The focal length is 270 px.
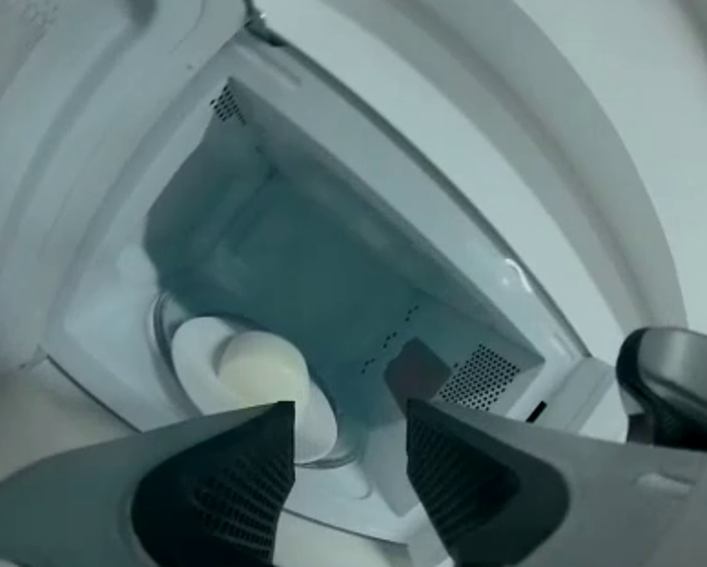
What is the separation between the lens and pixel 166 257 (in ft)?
0.82

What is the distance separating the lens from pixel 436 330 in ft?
1.09

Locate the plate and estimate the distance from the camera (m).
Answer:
(203, 358), 0.189 m

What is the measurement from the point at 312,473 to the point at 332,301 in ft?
0.83

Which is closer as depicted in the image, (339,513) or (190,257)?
(339,513)

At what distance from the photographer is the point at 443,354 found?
0.959 ft

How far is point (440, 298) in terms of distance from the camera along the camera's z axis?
1.188 ft

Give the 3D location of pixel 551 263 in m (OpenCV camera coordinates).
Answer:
(0.472, -0.044, 0.572)

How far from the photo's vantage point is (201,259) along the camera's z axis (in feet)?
1.13

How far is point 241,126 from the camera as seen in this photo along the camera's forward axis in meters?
0.17

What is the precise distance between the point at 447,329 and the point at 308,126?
268mm

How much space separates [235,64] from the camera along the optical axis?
11.2cm

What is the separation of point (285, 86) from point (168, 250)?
216 millimetres

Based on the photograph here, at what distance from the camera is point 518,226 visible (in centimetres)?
53.9

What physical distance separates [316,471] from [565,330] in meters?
0.22

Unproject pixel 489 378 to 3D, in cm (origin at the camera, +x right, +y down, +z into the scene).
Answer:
(11.7, 8.4, 21.9)

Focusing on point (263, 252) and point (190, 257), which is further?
point (263, 252)

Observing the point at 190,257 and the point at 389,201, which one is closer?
the point at 389,201
